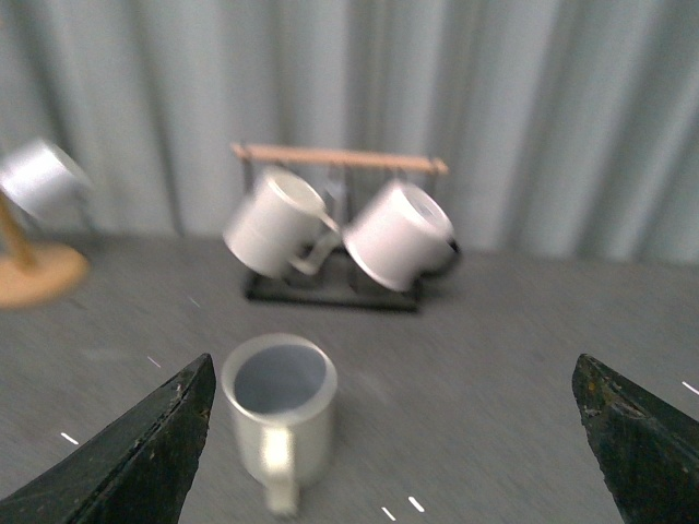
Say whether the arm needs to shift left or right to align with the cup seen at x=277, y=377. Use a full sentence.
Measured against the claw, the cup seen at x=277, y=377 lies left.
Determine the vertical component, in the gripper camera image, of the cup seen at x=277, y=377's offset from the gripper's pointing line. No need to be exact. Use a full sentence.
Aligning the fingers with the cup seen at x=277, y=377, as seen in the wrist camera, takes a vertical move of 20 cm down.
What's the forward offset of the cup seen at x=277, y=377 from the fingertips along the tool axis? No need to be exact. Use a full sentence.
Moving straight along its axis, the tool tip reaches the level of the cup seen at x=277, y=377 after 21 cm.
